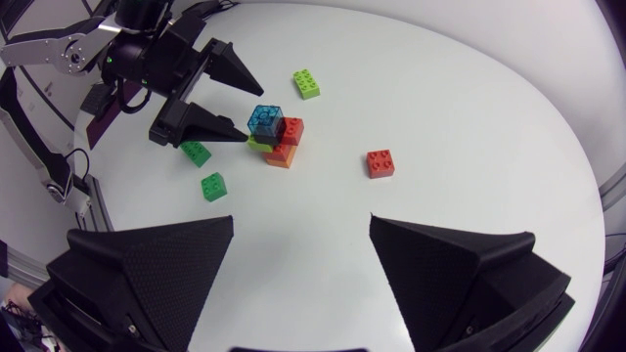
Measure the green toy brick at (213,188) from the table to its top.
approx. 23 mm
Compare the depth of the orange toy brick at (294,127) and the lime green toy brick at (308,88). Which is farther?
the lime green toy brick
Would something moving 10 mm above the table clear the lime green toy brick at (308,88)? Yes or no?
no
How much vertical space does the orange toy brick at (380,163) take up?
approx. 22 mm
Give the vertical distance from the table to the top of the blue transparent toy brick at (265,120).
approx. 97 mm
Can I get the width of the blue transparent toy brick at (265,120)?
approx. 35 mm
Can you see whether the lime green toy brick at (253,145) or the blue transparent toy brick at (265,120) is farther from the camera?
the lime green toy brick
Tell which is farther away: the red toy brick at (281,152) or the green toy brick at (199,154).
the green toy brick
